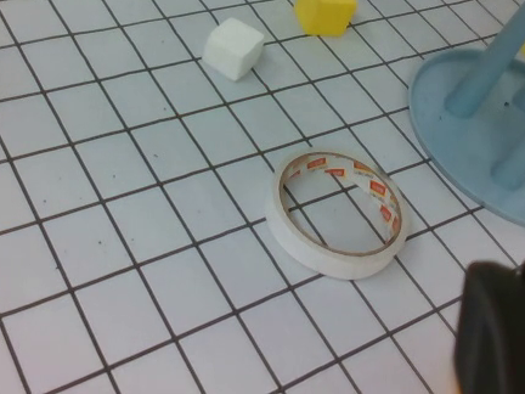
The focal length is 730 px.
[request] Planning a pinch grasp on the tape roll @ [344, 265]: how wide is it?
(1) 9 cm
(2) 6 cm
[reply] 1
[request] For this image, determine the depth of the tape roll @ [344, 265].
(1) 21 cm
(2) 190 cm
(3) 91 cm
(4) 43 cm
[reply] 4
